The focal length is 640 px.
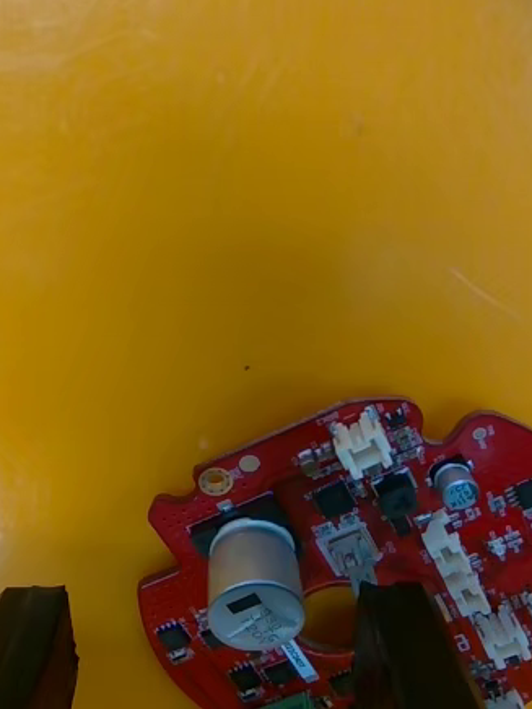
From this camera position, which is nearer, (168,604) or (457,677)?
(457,677)

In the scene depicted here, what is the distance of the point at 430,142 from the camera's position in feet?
0.347

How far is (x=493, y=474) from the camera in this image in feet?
0.385

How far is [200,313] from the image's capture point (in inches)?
4.27

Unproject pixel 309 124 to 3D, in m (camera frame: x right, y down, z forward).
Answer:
(0.007, -0.037, 0.100)

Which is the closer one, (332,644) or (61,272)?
(61,272)

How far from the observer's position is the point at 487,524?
122 mm

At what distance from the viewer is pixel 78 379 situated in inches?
4.26

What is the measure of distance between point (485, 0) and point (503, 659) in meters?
0.117

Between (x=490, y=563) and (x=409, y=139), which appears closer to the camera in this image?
(x=409, y=139)

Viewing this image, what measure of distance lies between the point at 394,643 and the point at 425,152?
0.076 meters

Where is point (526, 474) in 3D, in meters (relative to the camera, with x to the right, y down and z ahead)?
(0.046, 0.021, 0.118)

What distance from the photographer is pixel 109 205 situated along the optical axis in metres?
0.098

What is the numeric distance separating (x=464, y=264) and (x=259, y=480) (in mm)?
53

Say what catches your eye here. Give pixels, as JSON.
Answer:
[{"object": "round red circuit board", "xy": [383, 579]}]

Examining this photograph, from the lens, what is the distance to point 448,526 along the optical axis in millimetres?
119

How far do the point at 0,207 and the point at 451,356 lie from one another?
0.084m

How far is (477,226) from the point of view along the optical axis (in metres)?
0.114
